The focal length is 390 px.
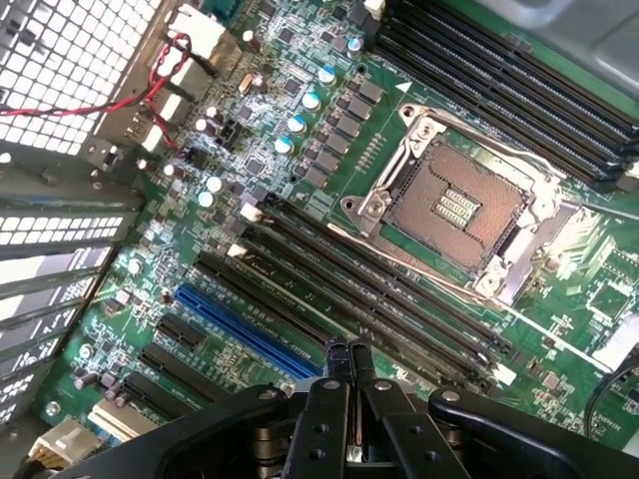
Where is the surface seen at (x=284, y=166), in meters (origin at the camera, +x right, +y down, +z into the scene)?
(-0.018, -0.041, 0.208)

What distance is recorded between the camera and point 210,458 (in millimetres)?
86

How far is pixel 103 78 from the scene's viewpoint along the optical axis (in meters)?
0.165

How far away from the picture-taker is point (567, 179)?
19.5cm

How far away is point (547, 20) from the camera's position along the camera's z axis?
18.2 centimetres

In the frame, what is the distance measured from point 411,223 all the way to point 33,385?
229 mm

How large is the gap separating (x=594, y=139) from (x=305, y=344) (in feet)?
0.590

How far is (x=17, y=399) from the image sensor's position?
213 millimetres

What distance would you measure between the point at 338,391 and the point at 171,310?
0.467 feet

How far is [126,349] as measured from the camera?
8.77 inches

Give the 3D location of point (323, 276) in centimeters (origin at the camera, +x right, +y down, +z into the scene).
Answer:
(0.3, 1.7, 20.5)

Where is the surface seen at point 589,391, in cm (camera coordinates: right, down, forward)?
(14.0, 7.6, 20.1)

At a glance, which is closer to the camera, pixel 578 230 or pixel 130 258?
pixel 578 230

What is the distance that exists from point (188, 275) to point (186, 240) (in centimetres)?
1.9

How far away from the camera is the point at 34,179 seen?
0.155m

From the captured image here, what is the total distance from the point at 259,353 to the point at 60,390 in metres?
0.125

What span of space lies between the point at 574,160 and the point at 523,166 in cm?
2.3

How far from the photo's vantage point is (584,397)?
0.201 metres

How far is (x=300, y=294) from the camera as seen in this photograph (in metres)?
0.210
